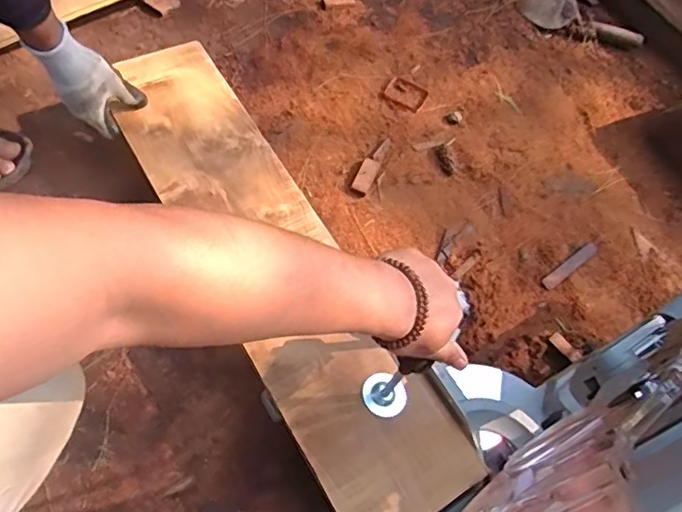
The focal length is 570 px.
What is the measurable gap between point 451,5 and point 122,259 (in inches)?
47.30

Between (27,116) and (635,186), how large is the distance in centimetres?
105.7

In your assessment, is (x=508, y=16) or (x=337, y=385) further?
(x=508, y=16)

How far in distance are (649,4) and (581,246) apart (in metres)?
0.736

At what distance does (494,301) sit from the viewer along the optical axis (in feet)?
2.754

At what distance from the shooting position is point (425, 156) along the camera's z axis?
991mm

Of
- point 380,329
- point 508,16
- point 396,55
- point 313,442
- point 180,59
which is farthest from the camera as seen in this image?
point 508,16

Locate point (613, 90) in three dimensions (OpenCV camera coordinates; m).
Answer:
(0.569, -0.347, 1.214)

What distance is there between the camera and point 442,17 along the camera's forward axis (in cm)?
123.4

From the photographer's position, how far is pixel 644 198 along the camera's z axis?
3.481ft

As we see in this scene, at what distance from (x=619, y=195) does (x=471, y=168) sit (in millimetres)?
283

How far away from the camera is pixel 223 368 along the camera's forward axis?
0.729 metres

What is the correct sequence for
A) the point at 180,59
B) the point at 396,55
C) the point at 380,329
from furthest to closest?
the point at 396,55 > the point at 180,59 > the point at 380,329

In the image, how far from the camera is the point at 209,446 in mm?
691

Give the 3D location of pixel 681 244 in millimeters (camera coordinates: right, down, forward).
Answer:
(592, -20, 1018)

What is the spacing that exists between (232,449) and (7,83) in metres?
0.682

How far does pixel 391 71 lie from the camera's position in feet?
3.592

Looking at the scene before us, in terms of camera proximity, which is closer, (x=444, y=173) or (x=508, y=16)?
(x=444, y=173)

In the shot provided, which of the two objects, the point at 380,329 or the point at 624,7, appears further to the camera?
the point at 624,7

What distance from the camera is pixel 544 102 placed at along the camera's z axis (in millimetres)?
1151

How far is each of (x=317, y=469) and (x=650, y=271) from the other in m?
0.670

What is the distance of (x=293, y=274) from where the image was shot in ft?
1.106

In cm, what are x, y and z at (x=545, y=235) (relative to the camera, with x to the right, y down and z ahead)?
(33.5, -3.4, 95.1)
